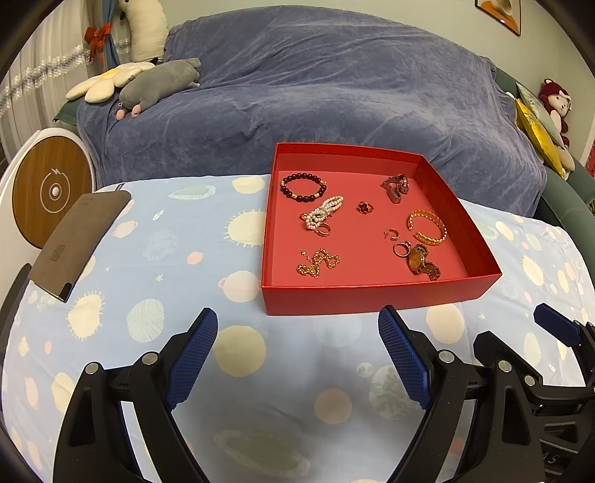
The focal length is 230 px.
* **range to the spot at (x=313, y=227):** 10 inches
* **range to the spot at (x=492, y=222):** 12 inches
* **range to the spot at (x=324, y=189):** 12 inches
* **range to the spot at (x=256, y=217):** 11 inches
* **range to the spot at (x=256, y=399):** 6 inches
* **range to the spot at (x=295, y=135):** 26 inches
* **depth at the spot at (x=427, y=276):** 9 inches
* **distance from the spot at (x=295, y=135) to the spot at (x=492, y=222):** 24 inches
